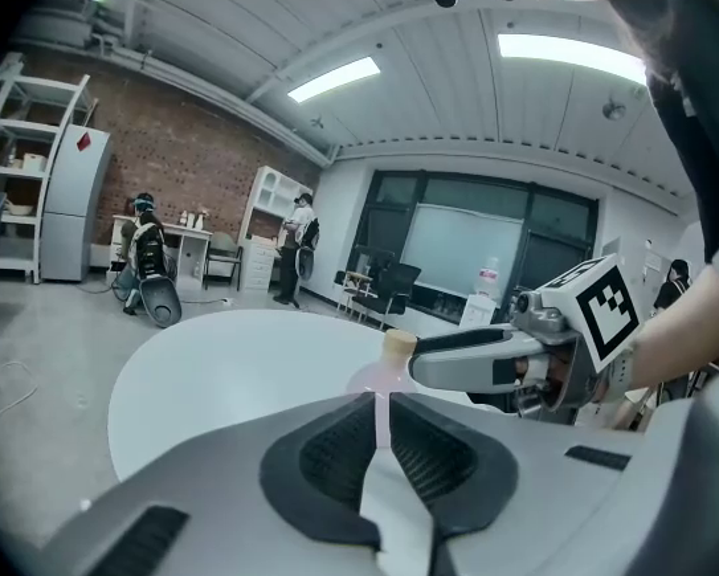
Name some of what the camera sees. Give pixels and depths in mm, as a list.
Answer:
- bottle cap (399, 347): 153 mm

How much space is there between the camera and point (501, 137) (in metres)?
1.740

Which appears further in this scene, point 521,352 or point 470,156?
point 470,156

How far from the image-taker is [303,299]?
324.1 centimetres

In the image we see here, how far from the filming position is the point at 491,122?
159.6 centimetres

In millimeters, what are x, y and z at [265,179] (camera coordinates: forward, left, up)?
(2763, 1460, 1654)

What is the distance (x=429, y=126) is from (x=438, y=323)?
2.661 m

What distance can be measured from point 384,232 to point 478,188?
1.601 metres

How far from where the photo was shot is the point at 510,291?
2.051m

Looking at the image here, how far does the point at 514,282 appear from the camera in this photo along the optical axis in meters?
2.029

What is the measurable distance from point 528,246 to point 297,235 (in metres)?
3.018

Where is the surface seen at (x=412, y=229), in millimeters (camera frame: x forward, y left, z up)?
(2947, -804, 908)

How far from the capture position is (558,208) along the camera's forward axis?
1.756m

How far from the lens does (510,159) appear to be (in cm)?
178.2

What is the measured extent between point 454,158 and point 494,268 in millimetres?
1630

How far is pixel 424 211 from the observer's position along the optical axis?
2.843 meters

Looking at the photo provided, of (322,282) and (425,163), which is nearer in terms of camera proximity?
(425,163)

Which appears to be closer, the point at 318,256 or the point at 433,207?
the point at 433,207
